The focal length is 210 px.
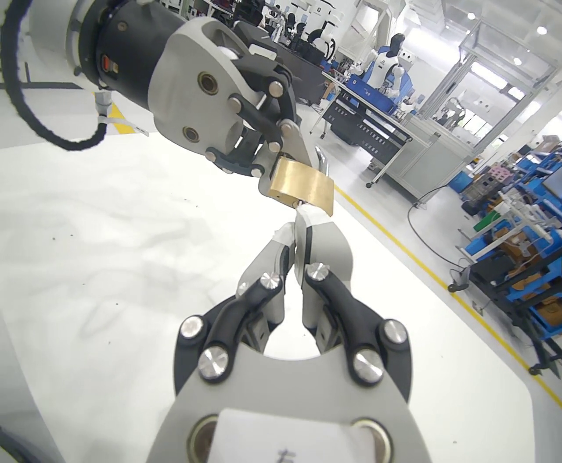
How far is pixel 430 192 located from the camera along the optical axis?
276.7cm

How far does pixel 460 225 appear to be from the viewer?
3281 millimetres

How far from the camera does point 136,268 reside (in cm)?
26.9

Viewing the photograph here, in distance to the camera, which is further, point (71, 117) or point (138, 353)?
point (71, 117)

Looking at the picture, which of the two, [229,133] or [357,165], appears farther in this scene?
[357,165]

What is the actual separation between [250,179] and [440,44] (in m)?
6.64

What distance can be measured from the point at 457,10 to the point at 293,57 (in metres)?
4.01

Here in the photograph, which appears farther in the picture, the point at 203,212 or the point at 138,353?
the point at 203,212

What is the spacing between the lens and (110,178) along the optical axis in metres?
0.34

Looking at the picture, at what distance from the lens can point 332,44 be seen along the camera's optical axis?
13.005 feet

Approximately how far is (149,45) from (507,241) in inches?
135.74

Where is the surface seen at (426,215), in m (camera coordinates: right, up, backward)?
(2.001, 0.073, -2.864)

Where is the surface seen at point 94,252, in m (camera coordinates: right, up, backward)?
(-0.248, -0.041, -0.259)

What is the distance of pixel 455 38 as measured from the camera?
4.20 m

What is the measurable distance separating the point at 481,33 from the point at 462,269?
2.78m

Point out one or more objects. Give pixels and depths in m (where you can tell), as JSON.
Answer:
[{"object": "thin silver key", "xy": [300, 202]}, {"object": "silver shackle", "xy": [322, 161], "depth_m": 0.167}]

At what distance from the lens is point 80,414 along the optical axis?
16.4cm

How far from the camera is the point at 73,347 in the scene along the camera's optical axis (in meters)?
0.19
